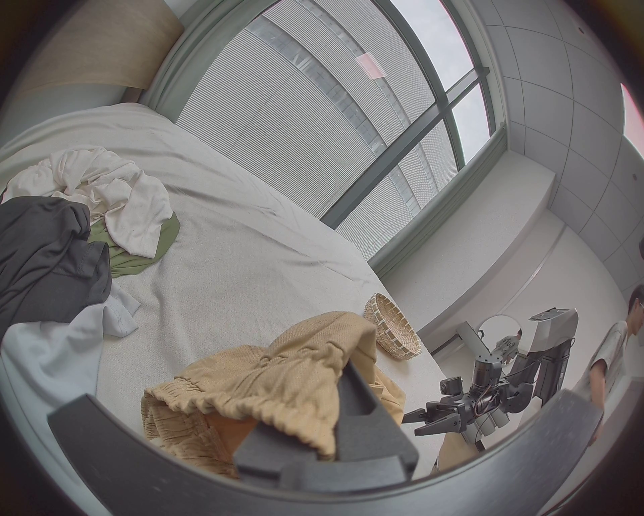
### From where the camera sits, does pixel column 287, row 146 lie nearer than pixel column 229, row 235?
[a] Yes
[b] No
[b] No

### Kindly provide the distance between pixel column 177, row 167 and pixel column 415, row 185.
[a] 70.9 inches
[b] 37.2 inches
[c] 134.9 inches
[a] 70.9 inches

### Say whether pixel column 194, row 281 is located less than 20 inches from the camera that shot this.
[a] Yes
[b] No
[a] Yes

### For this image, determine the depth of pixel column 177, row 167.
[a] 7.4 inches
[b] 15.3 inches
[b] 15.3 inches

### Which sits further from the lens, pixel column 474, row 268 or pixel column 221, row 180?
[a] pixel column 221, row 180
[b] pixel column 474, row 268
[b] pixel column 474, row 268

